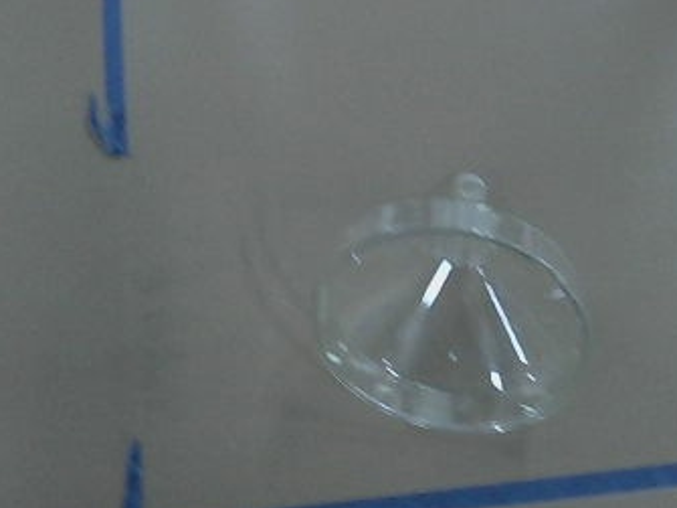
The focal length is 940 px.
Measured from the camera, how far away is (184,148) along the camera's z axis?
0.469 metres

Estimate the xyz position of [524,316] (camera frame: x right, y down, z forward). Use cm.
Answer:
(8.6, 2.9, 42.6)

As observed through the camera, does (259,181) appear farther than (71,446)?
Yes

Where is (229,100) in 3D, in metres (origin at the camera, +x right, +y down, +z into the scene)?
(-0.054, -0.076, 0.475)

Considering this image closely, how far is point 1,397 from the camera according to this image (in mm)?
439

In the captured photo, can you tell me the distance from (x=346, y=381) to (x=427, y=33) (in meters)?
0.182

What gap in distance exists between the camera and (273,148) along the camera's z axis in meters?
0.465

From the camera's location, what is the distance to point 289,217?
0.453m

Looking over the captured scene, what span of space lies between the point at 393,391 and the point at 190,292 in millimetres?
106

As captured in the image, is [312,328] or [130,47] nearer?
[312,328]

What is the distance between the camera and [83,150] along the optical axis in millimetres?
474

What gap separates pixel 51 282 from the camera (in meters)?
0.454

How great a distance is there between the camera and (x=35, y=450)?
16.93 inches

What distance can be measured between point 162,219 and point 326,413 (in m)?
0.123

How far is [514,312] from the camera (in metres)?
0.427

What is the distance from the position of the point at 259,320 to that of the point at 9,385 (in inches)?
4.61

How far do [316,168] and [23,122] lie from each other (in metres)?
0.148

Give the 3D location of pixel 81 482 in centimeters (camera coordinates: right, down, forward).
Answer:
(-11.3, 10.1, 42.3)

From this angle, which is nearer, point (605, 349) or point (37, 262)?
point (605, 349)

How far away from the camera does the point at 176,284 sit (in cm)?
44.8

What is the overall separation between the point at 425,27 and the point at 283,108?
0.274 ft
